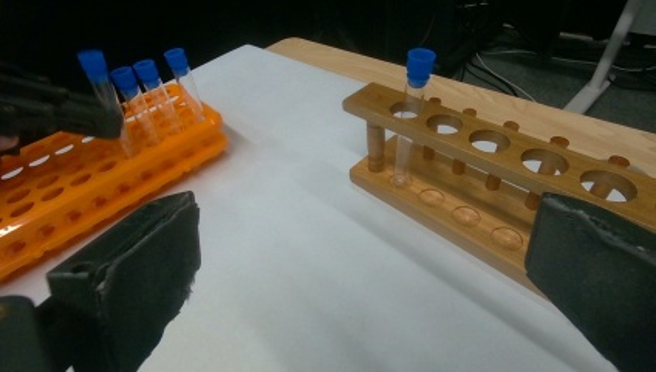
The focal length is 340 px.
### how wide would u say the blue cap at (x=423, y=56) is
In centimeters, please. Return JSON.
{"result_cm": 1.4}

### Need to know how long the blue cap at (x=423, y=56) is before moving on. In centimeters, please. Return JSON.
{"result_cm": 2.3}

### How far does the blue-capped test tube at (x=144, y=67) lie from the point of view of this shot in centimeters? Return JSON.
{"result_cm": 27.2}

